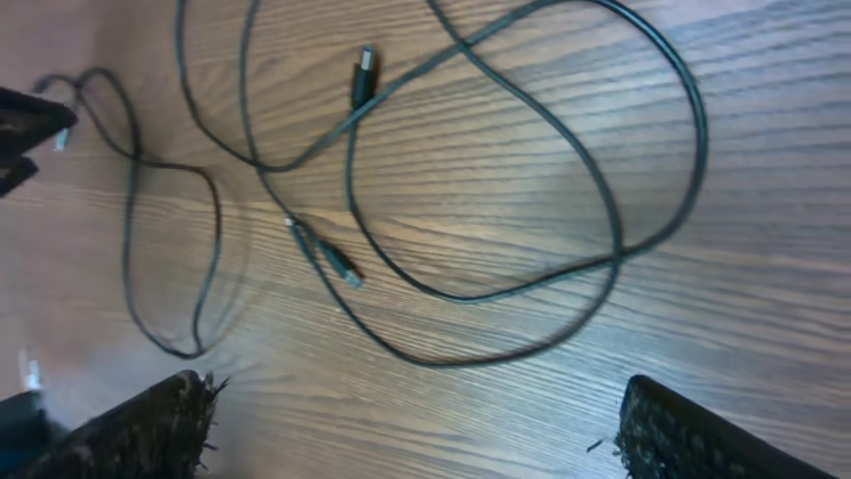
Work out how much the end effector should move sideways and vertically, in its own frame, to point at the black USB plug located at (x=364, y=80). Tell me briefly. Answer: You'd move 4.0 cm to the left and 4.6 cm up.
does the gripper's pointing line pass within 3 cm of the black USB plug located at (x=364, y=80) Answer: No.
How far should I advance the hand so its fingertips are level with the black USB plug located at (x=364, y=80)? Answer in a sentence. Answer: The axial distance from the jaws to the black USB plug located at (x=364, y=80) is 23.9 cm.
